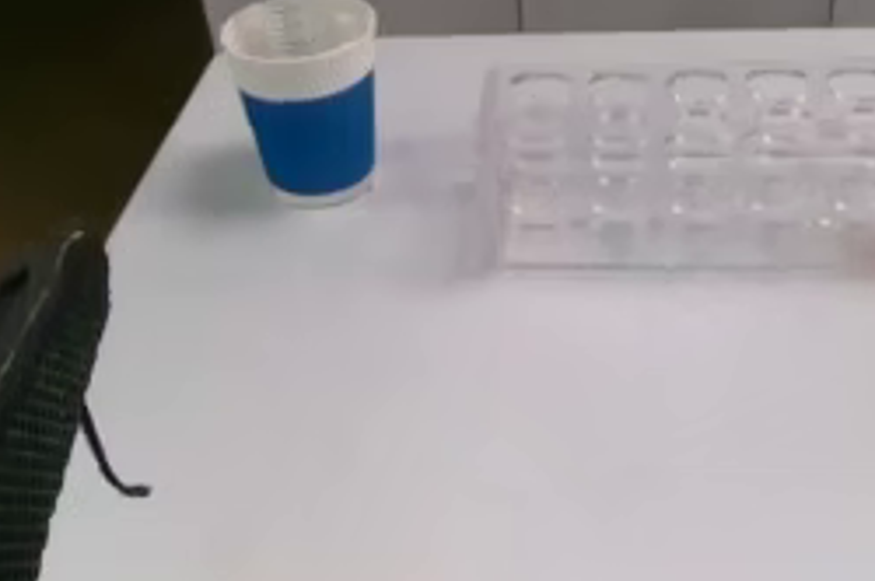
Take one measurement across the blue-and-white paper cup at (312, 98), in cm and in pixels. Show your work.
True size: about 6.4 cm
Opposite edges: (243, 98), (372, 98)
Apparent size = 372 - 243 = 129 px
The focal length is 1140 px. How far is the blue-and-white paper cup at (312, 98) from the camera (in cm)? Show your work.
Distance = focal length * true size / apparent size = 1140 * 6.4 / 129 = 56.6 cm
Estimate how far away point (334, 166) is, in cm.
58.0
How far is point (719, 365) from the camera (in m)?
0.479
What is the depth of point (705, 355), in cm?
48.6
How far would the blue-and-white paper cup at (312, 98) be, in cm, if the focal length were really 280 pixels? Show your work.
Distance = focal length * true size / apparent size = 280 * 6.4 / 129 = 13.9 cm
